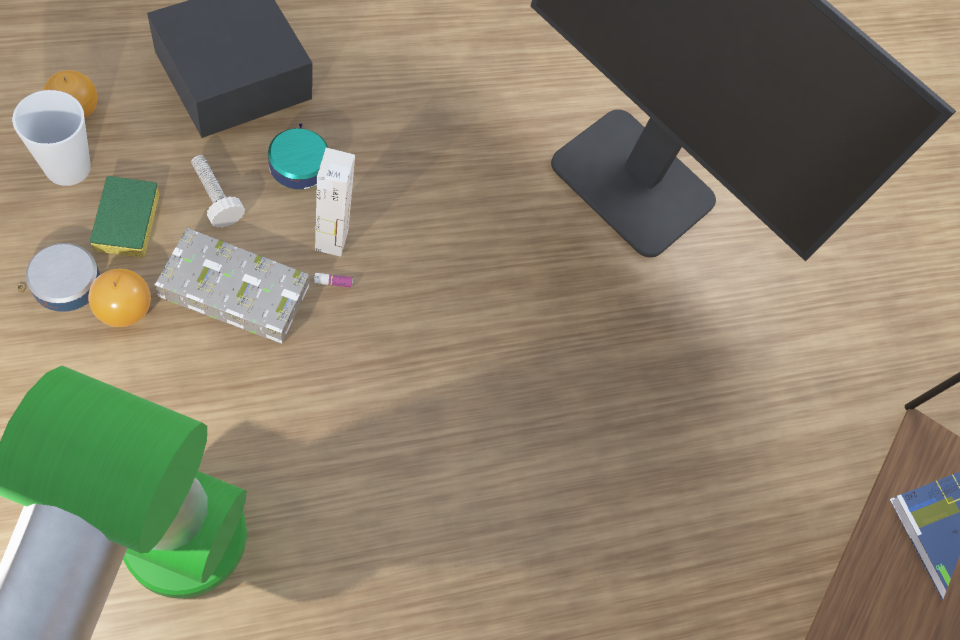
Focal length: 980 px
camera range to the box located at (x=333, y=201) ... 1.2 metres
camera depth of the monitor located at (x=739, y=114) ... 1.2 metres
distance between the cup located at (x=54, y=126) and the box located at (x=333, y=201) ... 0.4 metres
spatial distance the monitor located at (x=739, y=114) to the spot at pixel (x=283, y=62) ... 0.6 metres
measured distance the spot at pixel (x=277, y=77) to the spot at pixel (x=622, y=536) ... 0.8 metres
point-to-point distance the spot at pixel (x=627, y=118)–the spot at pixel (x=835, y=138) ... 0.4 metres
